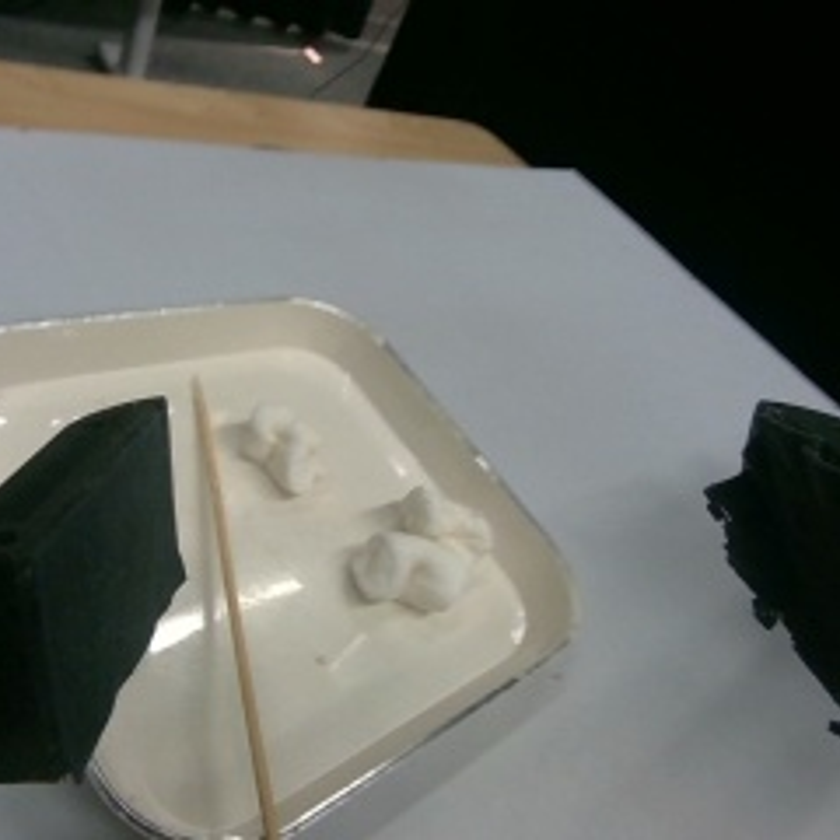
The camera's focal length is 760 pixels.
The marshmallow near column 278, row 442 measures 0.7 inches across.
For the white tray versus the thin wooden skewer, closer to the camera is the white tray.
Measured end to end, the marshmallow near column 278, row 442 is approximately 1.0 inches.
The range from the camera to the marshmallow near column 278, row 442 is 9.1 inches.
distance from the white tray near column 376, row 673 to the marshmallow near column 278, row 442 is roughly 2.9 inches
